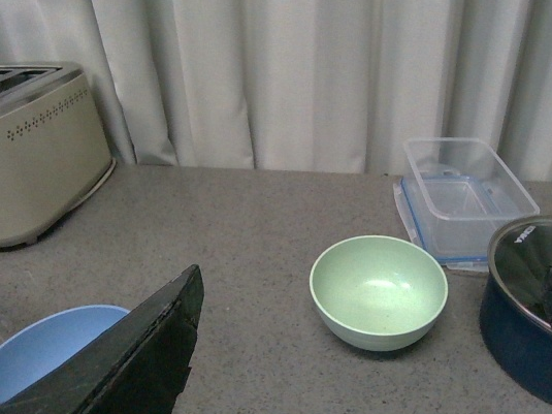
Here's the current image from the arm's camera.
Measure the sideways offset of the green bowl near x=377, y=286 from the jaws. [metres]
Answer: Roughly 0.043 metres right.
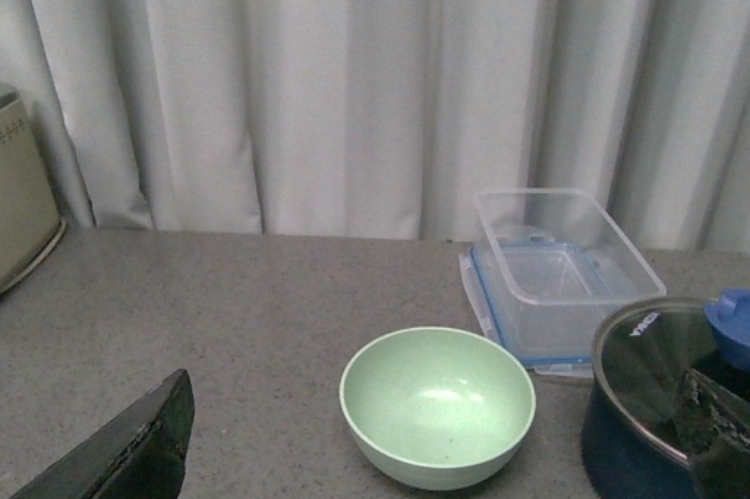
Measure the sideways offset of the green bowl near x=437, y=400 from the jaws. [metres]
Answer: Roughly 0.041 metres right.
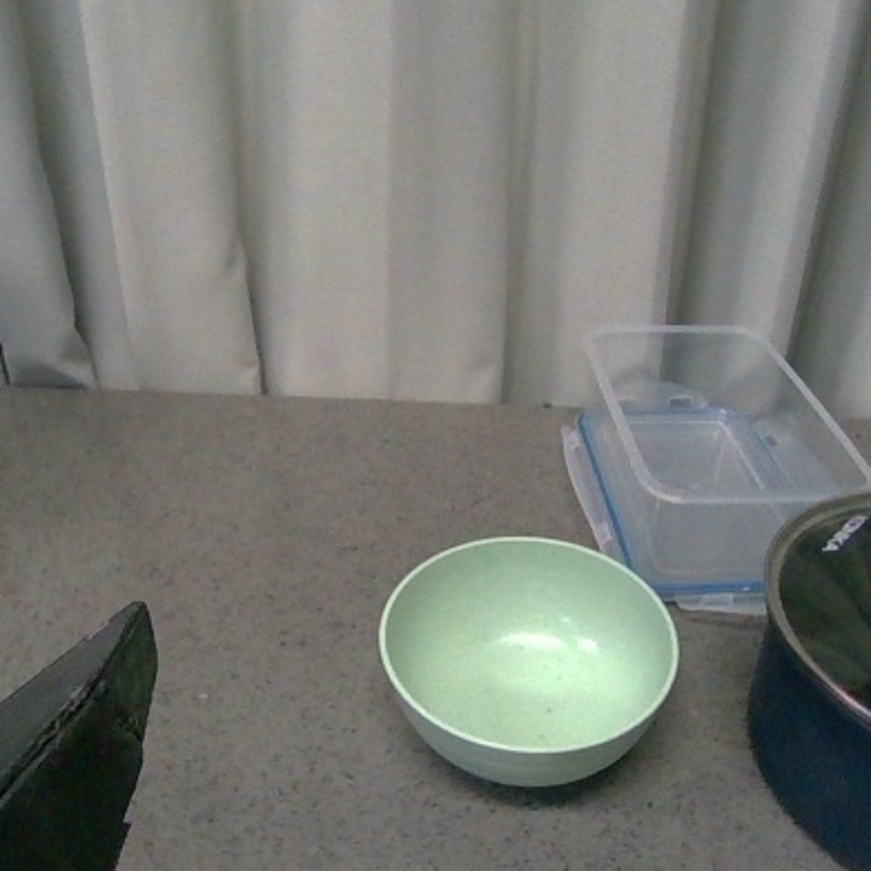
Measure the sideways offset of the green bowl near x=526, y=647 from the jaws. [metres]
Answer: Roughly 0.040 metres right.
